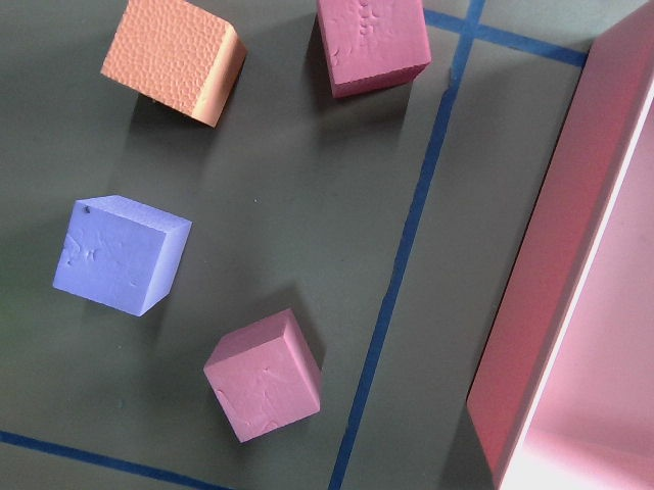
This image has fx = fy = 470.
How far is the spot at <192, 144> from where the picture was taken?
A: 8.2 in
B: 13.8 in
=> B
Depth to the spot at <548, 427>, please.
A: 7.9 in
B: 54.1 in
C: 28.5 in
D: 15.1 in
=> D
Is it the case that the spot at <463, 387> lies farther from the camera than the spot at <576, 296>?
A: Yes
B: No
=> A
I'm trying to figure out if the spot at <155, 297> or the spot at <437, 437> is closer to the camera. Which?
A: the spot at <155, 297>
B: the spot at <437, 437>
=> A
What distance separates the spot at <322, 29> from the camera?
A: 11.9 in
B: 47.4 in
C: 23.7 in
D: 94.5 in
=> A
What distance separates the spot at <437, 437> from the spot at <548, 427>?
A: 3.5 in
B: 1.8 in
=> A
